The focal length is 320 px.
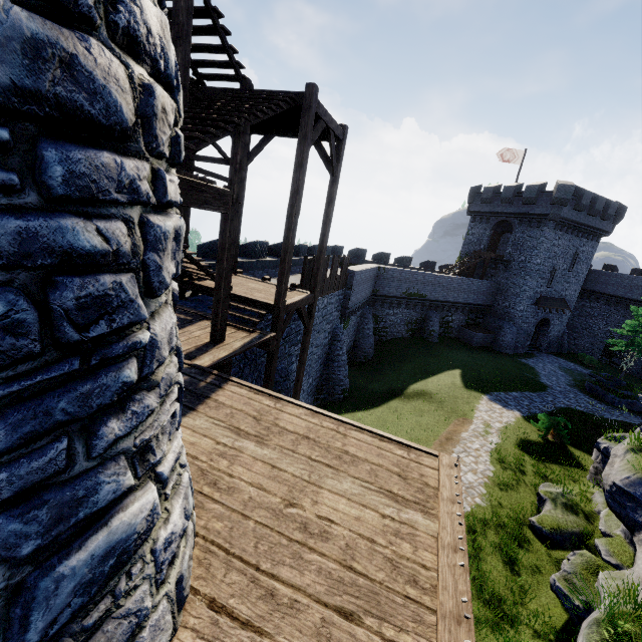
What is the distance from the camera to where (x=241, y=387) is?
6.05 meters

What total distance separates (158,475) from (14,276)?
170 cm

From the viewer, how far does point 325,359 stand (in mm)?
21406

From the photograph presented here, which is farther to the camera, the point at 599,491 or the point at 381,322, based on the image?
the point at 381,322

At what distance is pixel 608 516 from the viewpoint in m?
10.6

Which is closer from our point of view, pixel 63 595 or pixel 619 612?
pixel 63 595

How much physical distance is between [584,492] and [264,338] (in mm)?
14051

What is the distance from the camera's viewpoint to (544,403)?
2212cm

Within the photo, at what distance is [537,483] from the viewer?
45.3ft

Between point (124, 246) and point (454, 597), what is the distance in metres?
4.00

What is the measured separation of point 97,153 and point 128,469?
180 centimetres

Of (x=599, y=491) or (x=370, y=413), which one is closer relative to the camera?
(x=599, y=491)

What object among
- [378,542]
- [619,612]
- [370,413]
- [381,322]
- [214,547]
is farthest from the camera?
[381,322]

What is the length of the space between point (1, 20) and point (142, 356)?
1.56 metres

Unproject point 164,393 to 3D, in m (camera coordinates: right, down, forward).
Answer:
(-1.15, 0.53, 2.36)

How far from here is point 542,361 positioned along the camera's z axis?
33.0 metres

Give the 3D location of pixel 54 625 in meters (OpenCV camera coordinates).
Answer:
(-1.40, 1.60, 1.69)

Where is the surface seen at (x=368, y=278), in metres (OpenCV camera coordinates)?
(3.80, -3.40, 25.61)

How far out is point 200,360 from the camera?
6996 mm

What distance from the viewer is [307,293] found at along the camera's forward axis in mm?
12750

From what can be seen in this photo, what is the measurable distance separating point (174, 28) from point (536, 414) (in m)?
24.4

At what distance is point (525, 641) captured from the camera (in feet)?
25.1

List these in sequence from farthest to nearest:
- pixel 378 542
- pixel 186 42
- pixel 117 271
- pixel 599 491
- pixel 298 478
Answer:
pixel 599 491 > pixel 186 42 > pixel 298 478 > pixel 378 542 > pixel 117 271
